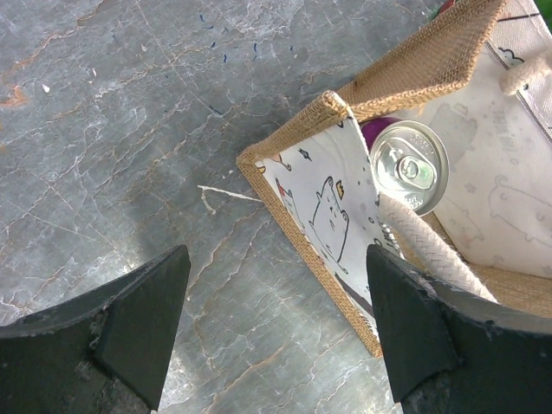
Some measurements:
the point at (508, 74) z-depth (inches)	7.2
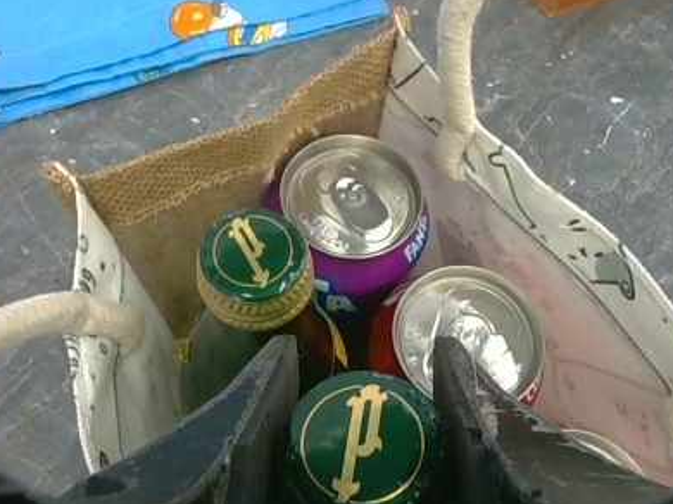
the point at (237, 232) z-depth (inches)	6.3
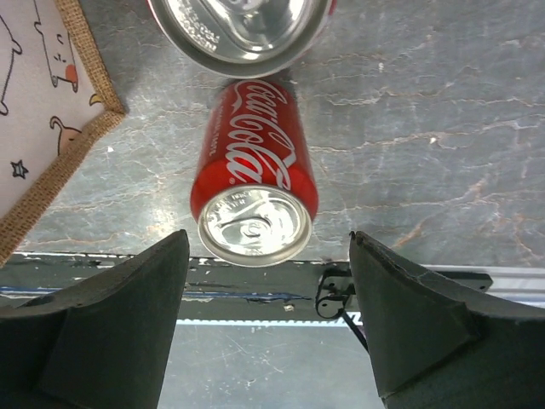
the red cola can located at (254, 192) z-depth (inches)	5.7
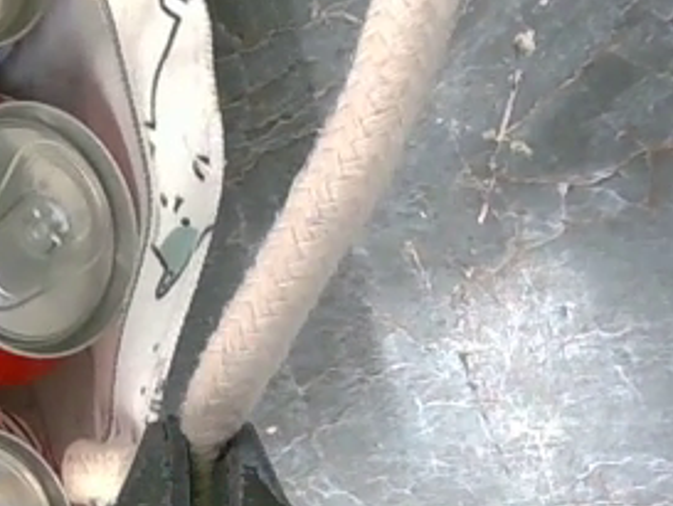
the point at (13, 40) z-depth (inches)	8.2
